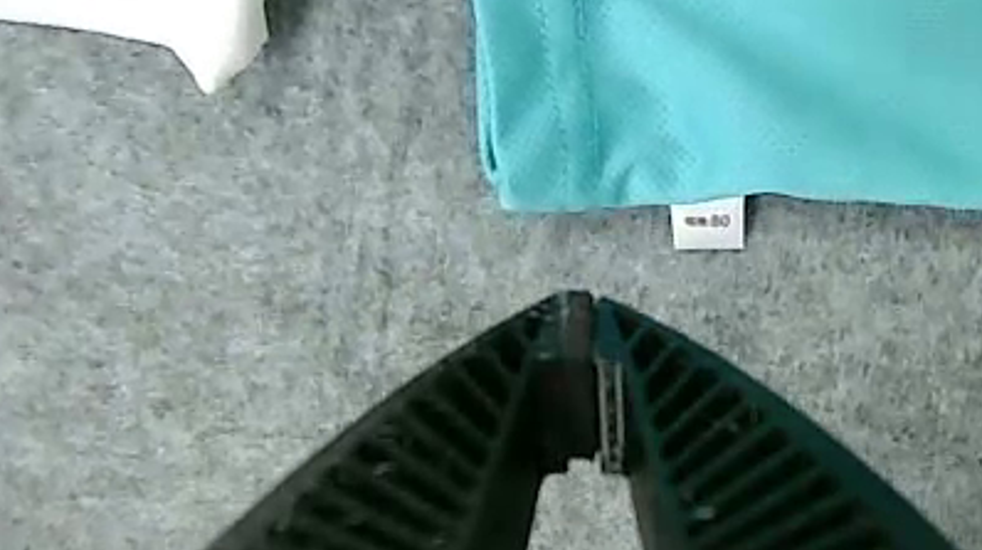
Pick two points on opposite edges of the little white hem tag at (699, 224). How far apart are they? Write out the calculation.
Physical span ≈ 1.4 cm
Edges: (672, 224), (743, 224)
Span in the image = 743 - 672 = 71 px
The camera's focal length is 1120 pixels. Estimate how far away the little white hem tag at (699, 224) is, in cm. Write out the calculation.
Distance from the camera = focal length × physical span / span in the image = 1120 × 1.4 / 71 = 22.1 cm
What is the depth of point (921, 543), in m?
0.089
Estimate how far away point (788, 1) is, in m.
0.209
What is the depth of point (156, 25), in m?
0.206
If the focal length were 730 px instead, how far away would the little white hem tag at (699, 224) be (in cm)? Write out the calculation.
Distance from the camera = focal length × physical span / span in the image = 730 × 1.4 / 71 = 14.4 cm
